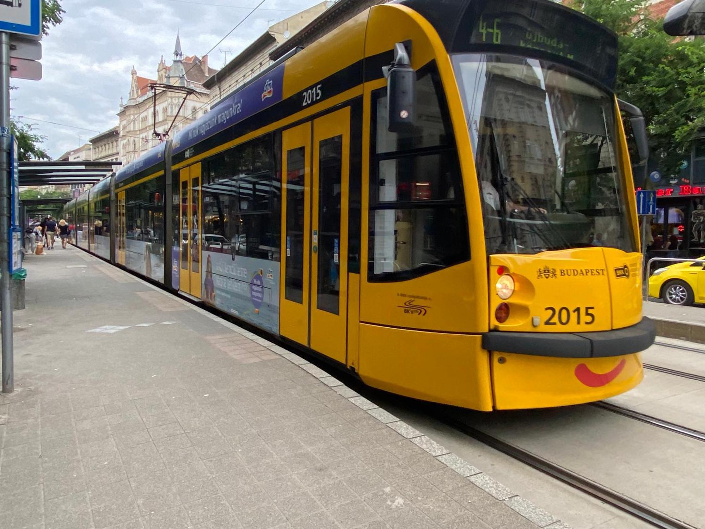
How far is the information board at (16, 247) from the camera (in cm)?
455.1
